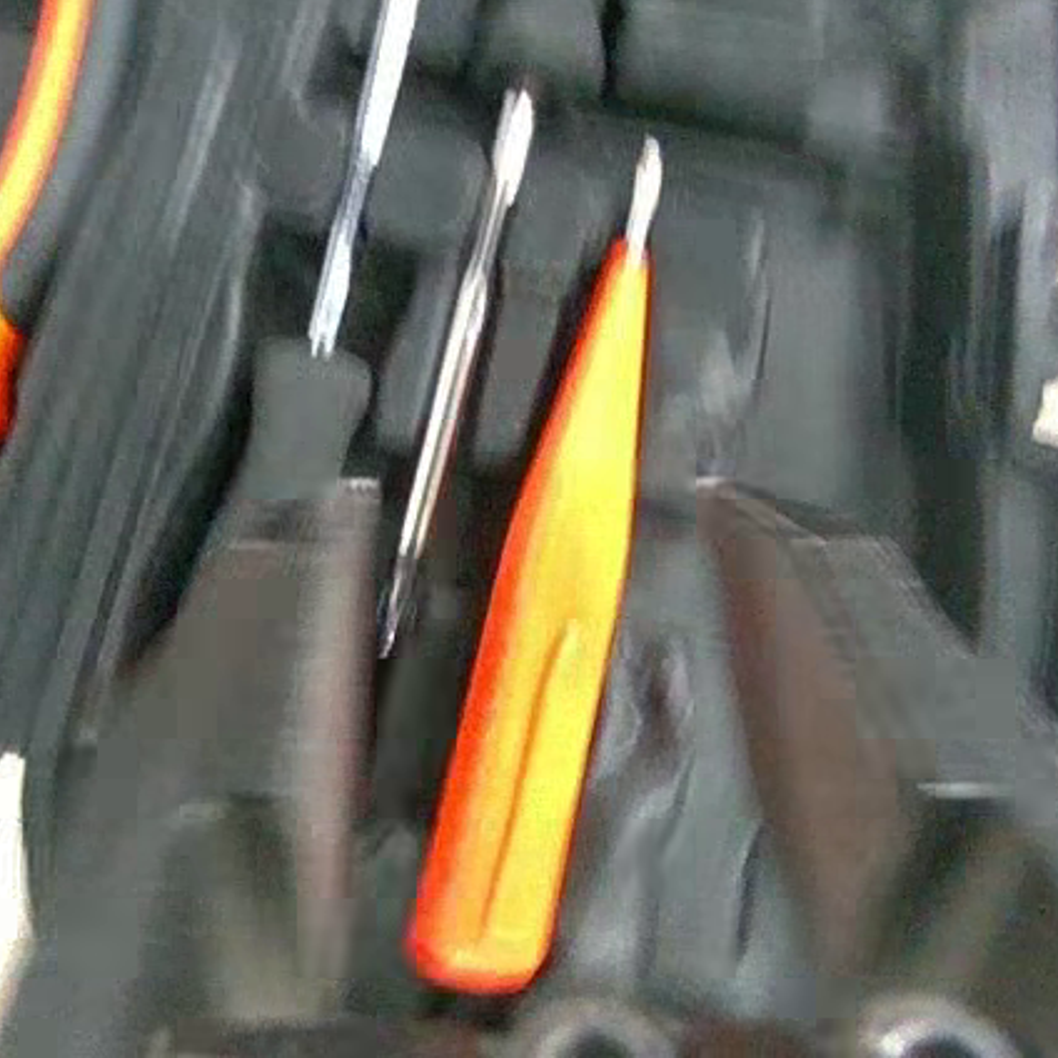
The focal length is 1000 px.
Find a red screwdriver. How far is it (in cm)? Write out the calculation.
Location: (545, 607)
Endpoints: (467, 991), (637, 244)
Apparent size = √((637 − 467)² + (991 − 244)²) = 766 px
True size ≈ 11.0 cm
Depth = focal length × true size ÷ apparent size = 1000 × 11.0 ÷ 766 = 14.4 cm
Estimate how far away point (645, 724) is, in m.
0.138
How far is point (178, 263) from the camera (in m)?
0.148
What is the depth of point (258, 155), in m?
0.155
